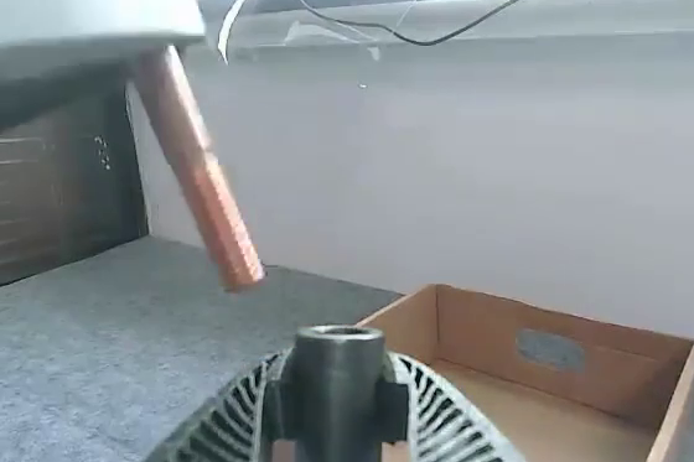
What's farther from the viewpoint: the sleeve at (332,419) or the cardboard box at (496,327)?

the cardboard box

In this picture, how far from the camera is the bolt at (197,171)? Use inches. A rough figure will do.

5 in

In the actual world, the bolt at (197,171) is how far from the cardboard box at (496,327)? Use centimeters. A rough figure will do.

34 cm

